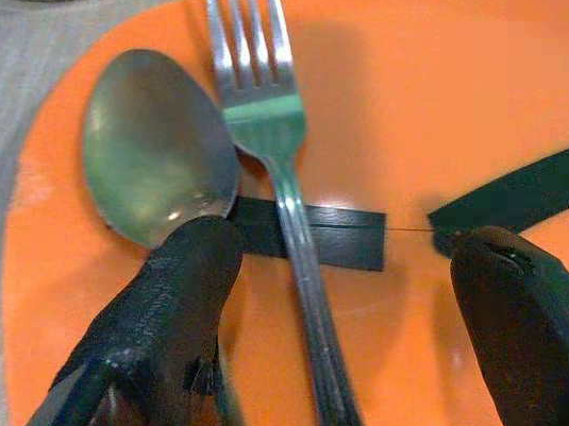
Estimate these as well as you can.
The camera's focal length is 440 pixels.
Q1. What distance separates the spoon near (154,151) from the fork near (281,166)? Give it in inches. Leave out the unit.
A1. 1.5

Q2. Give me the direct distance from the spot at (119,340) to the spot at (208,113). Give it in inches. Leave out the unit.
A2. 3.4

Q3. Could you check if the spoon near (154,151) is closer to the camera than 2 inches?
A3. No.

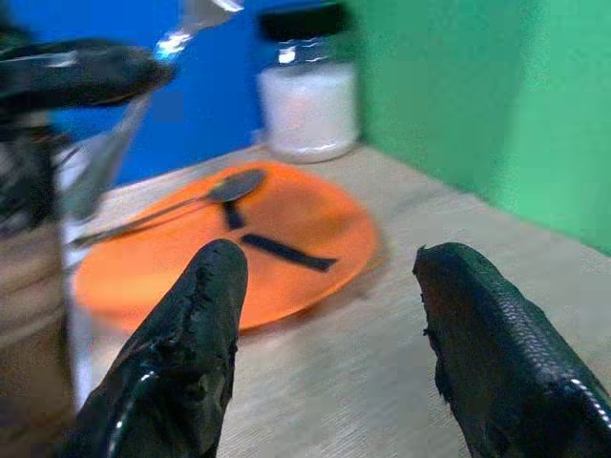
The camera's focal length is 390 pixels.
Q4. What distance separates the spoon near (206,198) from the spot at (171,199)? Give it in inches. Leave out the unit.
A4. 1.5

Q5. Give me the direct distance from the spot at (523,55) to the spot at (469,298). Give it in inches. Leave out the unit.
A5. 10.7

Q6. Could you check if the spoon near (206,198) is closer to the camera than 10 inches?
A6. No.

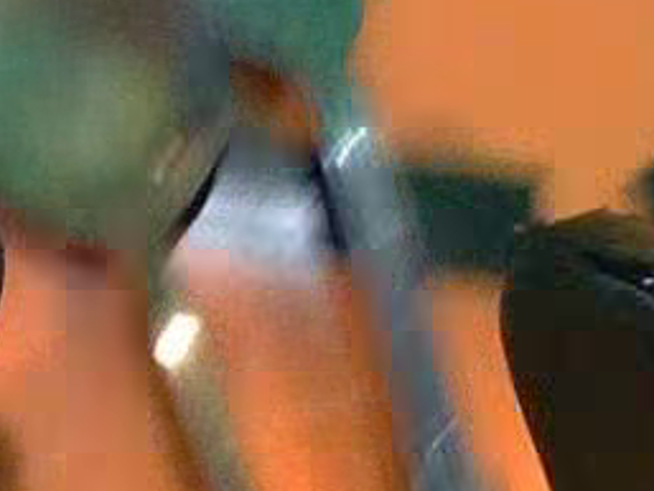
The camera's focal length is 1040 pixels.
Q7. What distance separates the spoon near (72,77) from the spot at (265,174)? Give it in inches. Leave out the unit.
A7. 1.2

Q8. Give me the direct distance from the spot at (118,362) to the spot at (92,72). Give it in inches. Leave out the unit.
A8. 1.6

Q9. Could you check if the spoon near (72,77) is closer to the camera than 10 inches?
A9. Yes.

